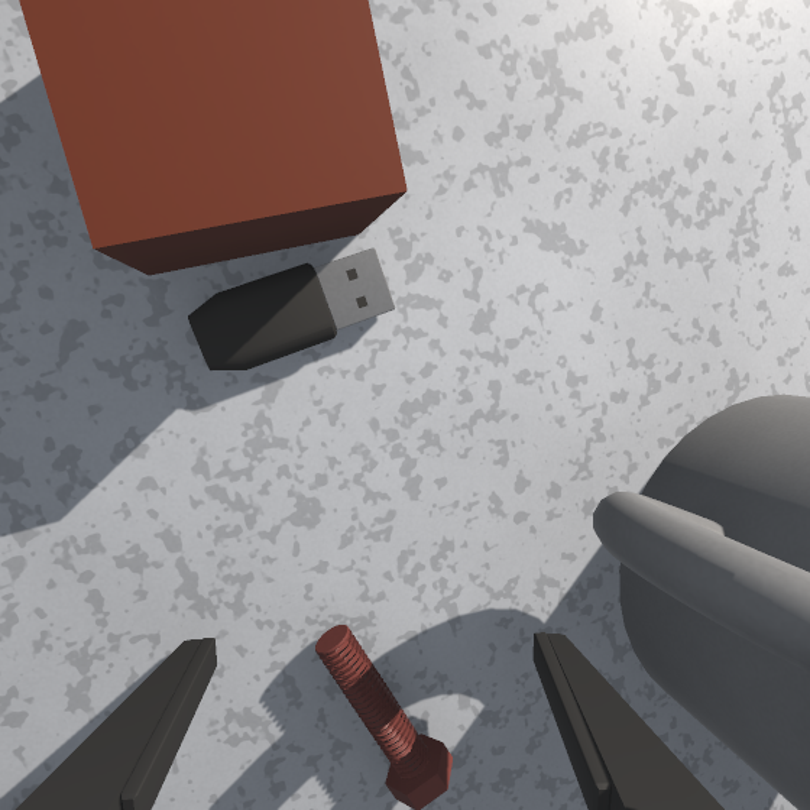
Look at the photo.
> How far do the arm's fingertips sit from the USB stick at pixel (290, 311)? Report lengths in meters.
0.066 meters
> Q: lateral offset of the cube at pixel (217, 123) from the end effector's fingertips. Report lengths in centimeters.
left 1.7 centimeters
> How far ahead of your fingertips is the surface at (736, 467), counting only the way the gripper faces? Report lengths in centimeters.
0.9 centimeters
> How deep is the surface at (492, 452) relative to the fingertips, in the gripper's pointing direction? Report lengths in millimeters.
18 millimeters
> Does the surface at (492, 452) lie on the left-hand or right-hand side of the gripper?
right
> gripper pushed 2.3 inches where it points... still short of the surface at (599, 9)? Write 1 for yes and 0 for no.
0
